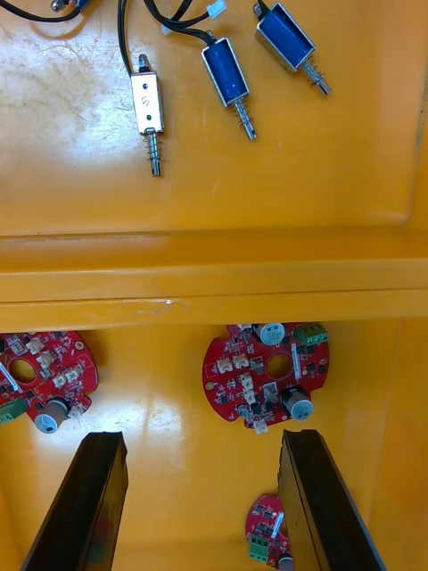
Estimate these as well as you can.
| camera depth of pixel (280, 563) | 29.2 centimeters |
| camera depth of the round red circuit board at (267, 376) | 24.0 centimeters |
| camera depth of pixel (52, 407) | 23.2 centimeters |
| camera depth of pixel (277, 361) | 24.3 centimeters |
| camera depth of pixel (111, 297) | 16.3 centimeters |
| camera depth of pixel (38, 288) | 16.0 centimeters |
